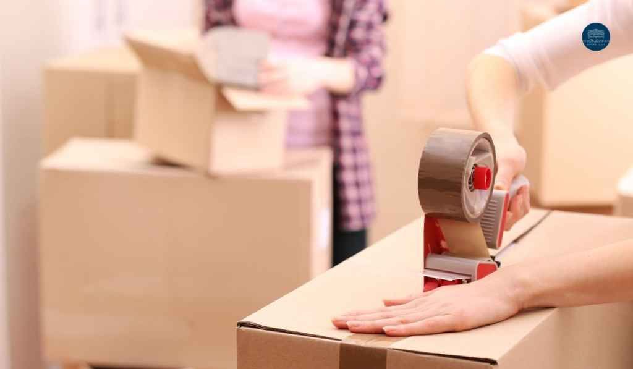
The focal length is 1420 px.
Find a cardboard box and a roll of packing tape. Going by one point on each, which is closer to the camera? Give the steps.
Cardboard box: at (203, 111), depth ≈ 260.4 cm
Roll of packing tape: at (455, 174), depth ≈ 174.0 cm
Compare the depths: 174.0 < 260.4
Closer to the camera: roll of packing tape
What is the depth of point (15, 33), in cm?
293.6
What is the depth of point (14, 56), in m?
2.96
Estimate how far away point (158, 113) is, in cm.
272.4
